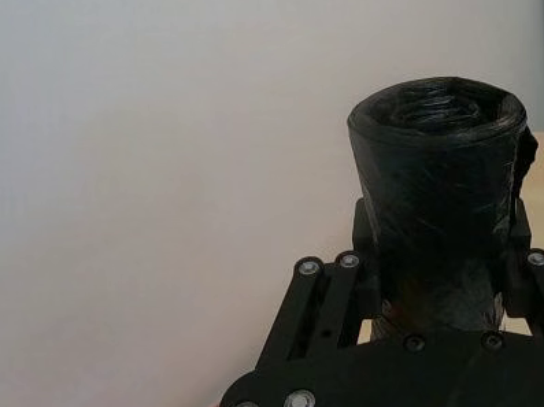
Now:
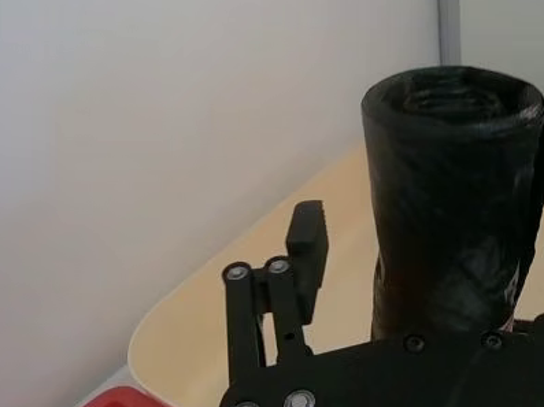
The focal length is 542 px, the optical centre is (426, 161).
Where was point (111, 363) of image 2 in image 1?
hidden
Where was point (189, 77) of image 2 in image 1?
[336, 99]
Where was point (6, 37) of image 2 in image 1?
[210, 73]
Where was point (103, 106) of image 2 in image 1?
[273, 125]
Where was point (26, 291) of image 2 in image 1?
[219, 274]
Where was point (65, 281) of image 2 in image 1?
[244, 268]
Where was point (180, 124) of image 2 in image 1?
[328, 138]
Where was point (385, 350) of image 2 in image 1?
on the gripper
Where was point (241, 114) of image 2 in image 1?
hidden
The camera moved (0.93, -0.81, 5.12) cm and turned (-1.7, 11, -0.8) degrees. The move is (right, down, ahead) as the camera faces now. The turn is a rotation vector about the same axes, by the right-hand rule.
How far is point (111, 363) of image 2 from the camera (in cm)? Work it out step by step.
Same point in image 1: hidden, so can't triangulate
Depth ≈ 40.6 cm
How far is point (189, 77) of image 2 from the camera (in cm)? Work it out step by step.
Same point in image 1: (336, 99)
Lens distortion: small
Corrected for the turn = (336, 99) rotated by (1.7, -11, 0.8) degrees = (225, 77)
Disparity in x = 225 - 189 = 36 px
Pixels from centre = 225 - 426 = -201 px
Depth = (focal length * move right - pixels from centre * move ahead) / disparity = (542 * 0.93 - (-201) * 5.12) / 36 = (504.06 - (-1029.12)) / 36 = 1533.18 / 36 = 42.6 cm
